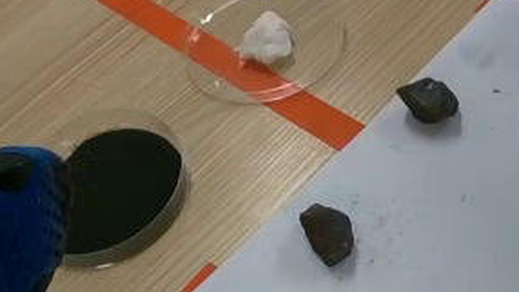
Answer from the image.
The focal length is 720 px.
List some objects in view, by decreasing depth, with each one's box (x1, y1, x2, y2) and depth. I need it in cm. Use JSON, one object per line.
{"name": "white crumpled lump", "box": [238, 11, 294, 65], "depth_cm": 38.3}
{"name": "clear petri dish", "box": [49, 111, 191, 268], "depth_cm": 36.1}
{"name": "dark rock", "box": [397, 78, 459, 123], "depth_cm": 33.4}
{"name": "dark rock", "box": [299, 203, 354, 267], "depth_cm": 30.2}

